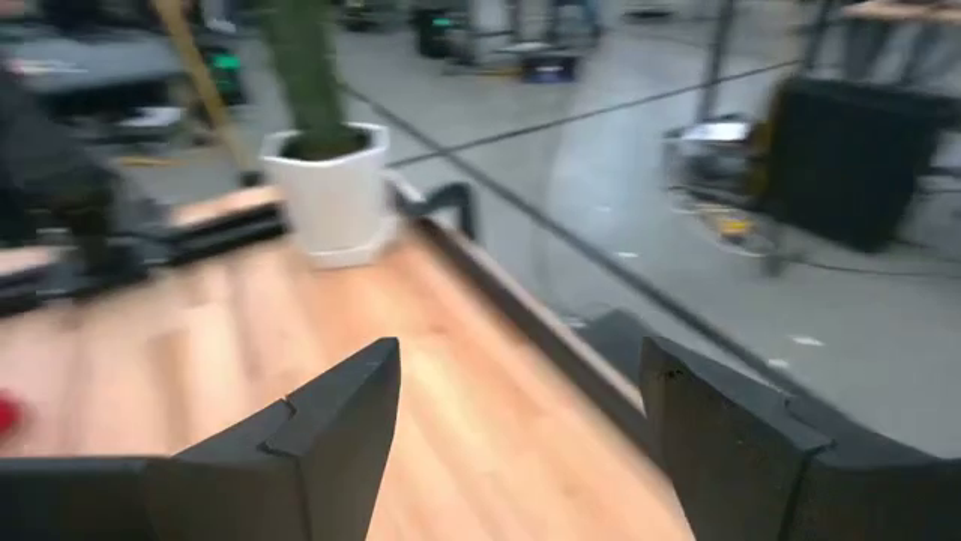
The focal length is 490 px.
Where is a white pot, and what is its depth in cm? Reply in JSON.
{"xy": [341, 220], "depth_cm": 55.3}
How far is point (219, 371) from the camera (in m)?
0.462
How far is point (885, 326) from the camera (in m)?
1.617
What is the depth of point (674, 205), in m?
2.391
